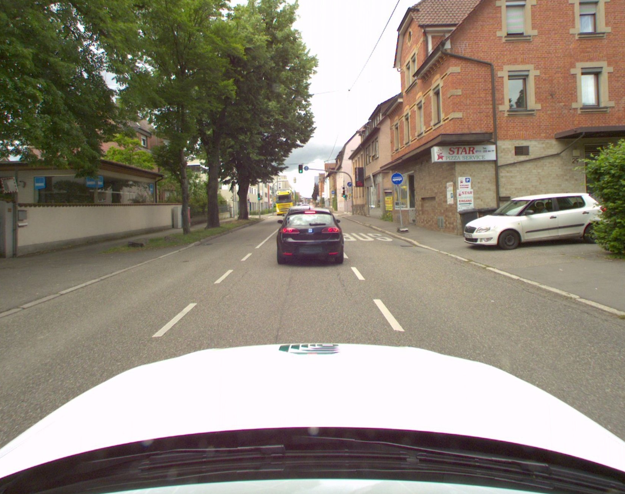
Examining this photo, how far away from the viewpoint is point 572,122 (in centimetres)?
1471

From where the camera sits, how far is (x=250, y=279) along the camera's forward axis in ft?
25.8

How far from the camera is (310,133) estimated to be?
3475cm

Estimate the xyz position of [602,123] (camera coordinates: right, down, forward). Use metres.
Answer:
(11.77, -4.98, 14.70)

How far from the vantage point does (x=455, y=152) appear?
14.5 metres

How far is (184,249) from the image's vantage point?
14.6 m

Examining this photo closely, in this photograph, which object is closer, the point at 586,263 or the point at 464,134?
the point at 586,263

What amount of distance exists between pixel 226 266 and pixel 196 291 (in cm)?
280

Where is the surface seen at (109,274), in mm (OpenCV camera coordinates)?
(-5122, 666, 9246)

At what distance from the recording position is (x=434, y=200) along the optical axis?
17.8 metres

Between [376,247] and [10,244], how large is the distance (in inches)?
487

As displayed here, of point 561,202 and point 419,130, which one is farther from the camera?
point 419,130

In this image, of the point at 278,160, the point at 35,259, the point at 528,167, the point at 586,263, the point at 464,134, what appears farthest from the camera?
the point at 278,160

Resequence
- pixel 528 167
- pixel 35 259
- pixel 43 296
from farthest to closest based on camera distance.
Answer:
pixel 528 167 > pixel 35 259 > pixel 43 296

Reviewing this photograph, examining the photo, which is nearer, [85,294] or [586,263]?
[85,294]

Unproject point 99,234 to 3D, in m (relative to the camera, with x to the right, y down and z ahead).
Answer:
(-10.13, -0.61, 17.21)

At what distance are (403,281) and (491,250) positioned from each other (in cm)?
487

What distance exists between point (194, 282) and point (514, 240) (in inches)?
349

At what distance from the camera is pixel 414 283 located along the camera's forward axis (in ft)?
23.7

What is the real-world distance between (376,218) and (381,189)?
2683 mm

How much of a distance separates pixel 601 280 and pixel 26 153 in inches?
810

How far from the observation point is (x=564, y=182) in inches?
586

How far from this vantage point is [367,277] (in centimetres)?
786
